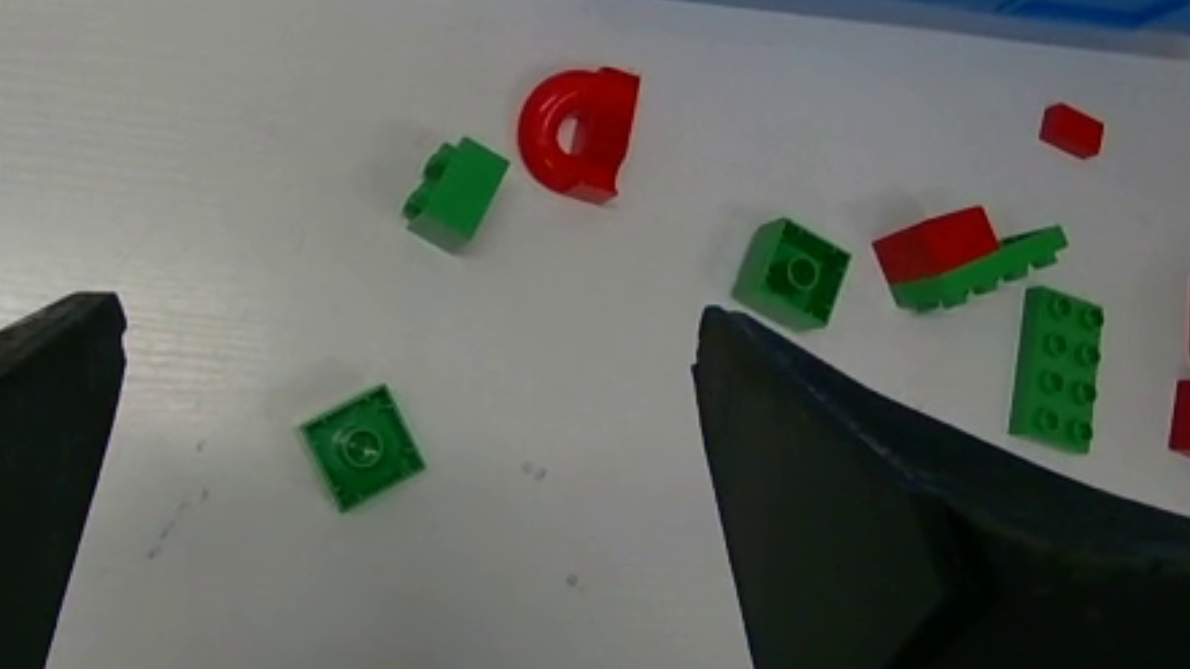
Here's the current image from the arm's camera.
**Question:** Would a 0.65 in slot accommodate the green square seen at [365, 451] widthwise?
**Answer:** no

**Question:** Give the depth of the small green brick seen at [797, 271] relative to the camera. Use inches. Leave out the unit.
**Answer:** 16.0

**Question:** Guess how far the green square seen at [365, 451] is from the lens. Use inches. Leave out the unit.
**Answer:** 14.0

